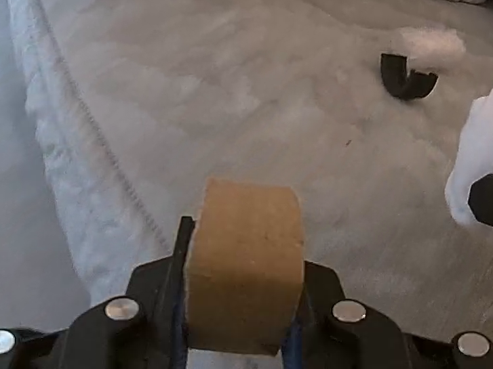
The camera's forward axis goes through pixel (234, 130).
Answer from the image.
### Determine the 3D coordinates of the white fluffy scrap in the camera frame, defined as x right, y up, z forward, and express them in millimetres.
(153, 62, 287)

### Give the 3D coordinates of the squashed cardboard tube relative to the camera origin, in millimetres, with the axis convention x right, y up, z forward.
(2, -25, 75)

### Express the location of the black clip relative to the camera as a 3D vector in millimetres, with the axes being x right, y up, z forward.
(115, 30, 257)

